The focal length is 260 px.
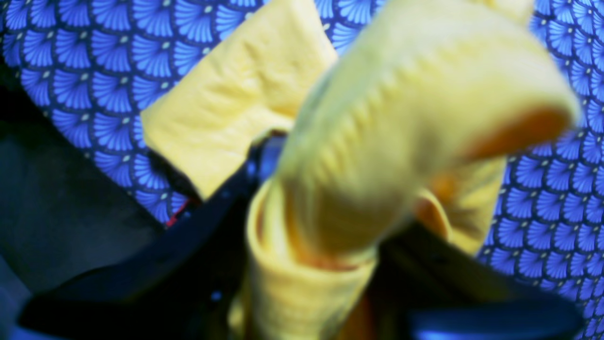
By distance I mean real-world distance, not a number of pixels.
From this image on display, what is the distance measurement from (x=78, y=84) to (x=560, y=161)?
0.372m

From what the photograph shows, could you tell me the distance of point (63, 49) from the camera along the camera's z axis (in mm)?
167

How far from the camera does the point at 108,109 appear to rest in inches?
7.01

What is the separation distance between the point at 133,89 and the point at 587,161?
36.2 centimetres

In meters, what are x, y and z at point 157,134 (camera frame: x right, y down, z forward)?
(-0.097, -0.024, 0.172)

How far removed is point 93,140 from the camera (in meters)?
0.181

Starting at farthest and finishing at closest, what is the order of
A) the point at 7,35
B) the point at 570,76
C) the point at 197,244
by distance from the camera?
the point at 570,76 → the point at 7,35 → the point at 197,244

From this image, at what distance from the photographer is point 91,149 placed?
0.183 metres

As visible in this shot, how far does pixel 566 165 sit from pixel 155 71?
330 mm

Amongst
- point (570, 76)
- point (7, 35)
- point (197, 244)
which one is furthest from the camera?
point (570, 76)

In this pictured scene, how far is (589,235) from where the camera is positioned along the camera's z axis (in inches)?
9.11

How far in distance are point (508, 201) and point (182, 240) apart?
257 mm

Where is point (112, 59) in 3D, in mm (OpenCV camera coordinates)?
(-127, -74, 171)

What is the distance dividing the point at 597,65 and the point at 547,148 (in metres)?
0.072

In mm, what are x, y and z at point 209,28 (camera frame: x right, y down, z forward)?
(-62, -95, 172)

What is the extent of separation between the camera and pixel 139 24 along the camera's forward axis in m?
0.168

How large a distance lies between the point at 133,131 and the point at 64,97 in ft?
0.155

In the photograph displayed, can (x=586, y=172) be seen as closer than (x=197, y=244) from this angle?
No

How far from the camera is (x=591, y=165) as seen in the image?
0.707 feet

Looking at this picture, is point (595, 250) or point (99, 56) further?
point (595, 250)

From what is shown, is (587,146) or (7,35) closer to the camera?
(7,35)

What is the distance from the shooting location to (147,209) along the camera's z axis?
0.646 ft

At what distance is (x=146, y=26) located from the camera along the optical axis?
169mm
